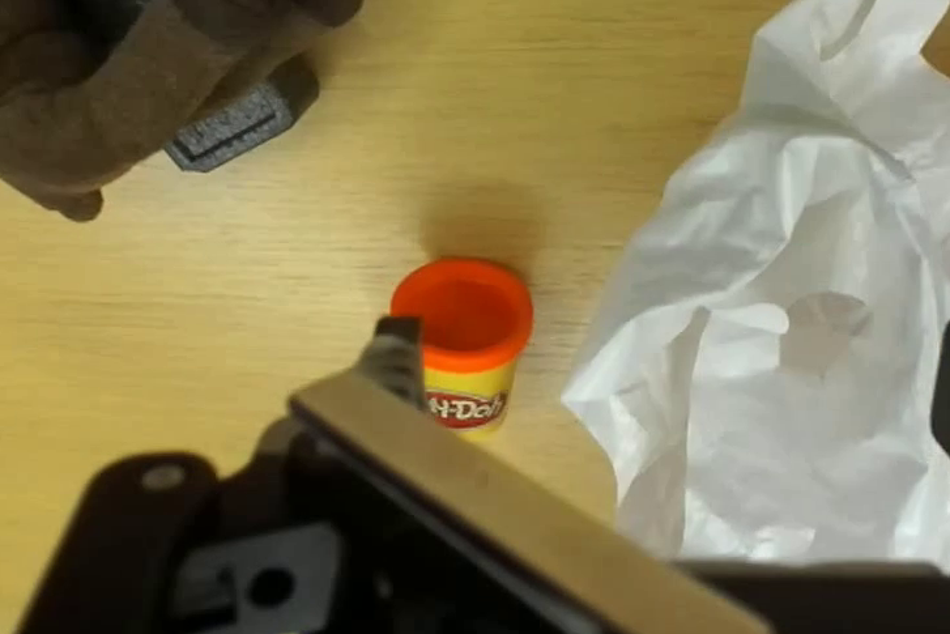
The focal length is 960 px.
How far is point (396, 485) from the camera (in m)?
0.099
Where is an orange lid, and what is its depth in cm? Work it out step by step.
Position in the image: (465, 294)
Edges: (393, 315), (532, 315)
Size in the image = 532 − 393 = 139 px
Actual size ≈ 5.0 cm
Depth = focal length × actual size ÷ size in the image = 960 × 5.0 ÷ 139 = 34.5 cm
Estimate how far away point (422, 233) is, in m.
0.364
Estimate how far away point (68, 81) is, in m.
0.269
